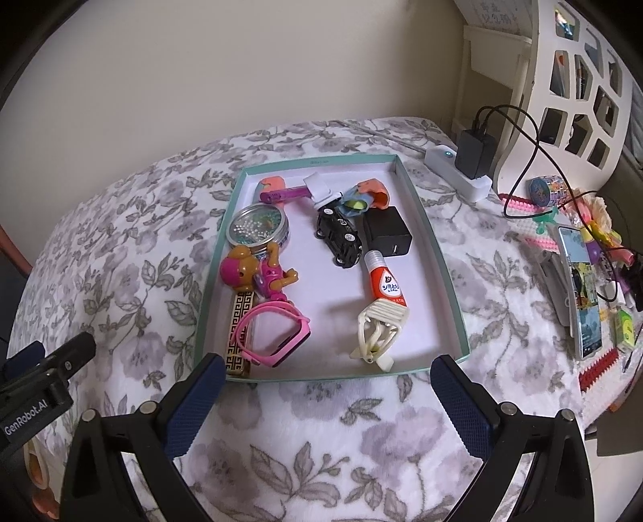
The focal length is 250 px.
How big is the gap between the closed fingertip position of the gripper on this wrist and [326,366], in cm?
8.3

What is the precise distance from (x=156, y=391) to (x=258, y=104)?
56.5 centimetres

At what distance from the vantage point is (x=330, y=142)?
0.397 m

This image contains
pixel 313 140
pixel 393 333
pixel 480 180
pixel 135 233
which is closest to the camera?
pixel 393 333

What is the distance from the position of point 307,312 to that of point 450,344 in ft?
0.452

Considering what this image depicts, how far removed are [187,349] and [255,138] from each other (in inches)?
17.42

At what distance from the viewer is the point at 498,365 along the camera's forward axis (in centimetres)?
18.6

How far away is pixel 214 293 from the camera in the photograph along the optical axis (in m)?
0.236

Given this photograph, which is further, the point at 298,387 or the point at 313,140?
the point at 313,140

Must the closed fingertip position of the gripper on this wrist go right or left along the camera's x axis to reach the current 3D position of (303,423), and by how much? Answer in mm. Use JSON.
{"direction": "left", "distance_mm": 20}

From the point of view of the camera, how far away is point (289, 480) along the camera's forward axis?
153 mm

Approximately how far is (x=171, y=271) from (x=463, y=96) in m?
0.697

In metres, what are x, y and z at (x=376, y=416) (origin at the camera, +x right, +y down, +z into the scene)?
(0.041, 0.109, 0.179)

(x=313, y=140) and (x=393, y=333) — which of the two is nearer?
(x=393, y=333)

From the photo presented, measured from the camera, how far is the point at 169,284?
0.874 feet

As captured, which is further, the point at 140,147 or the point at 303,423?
the point at 140,147

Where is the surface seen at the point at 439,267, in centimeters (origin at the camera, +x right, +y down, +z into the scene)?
(11.1, -1.6, 22.7)

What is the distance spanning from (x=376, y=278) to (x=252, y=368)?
139 millimetres

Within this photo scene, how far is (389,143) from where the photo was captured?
15.45 inches

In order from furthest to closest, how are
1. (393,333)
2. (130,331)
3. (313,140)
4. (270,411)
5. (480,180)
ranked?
(313,140)
(480,180)
(130,331)
(270,411)
(393,333)

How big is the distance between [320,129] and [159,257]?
0.388 metres

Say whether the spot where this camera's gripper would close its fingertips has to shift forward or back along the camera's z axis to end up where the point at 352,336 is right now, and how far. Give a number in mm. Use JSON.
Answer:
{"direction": "forward", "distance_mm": 87}

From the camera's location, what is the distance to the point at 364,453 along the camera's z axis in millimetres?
163

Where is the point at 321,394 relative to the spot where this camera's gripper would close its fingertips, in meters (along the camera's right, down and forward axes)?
(-0.005, 0.057, 0.064)

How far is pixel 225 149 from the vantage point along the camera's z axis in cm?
43.8

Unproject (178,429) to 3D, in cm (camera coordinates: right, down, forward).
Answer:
(-4.8, 4.8, 6.0)

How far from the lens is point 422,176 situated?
0.336m
